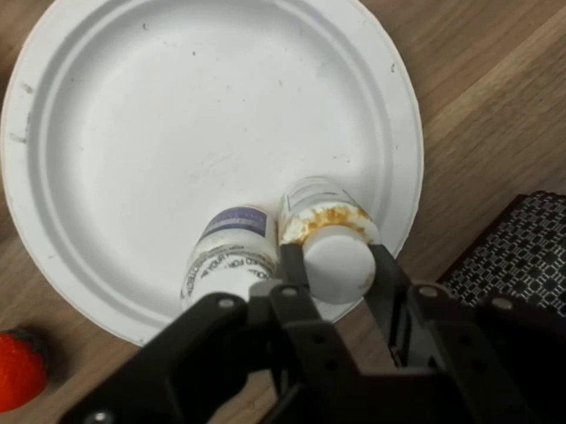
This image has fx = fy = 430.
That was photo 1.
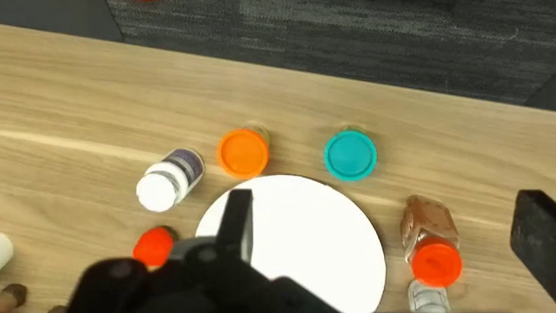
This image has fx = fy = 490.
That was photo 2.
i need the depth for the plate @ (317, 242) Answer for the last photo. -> 22.1 in.
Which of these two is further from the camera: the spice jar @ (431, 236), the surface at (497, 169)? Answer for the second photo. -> The surface at (497, 169).
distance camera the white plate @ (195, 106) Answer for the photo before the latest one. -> 9.3 in.
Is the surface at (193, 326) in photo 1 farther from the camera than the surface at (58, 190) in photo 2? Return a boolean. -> False
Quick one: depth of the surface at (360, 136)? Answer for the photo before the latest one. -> 8.9 in.
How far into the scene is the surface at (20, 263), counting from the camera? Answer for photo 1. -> 10.1 in.
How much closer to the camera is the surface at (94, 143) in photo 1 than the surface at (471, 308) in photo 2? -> 12.5 in.
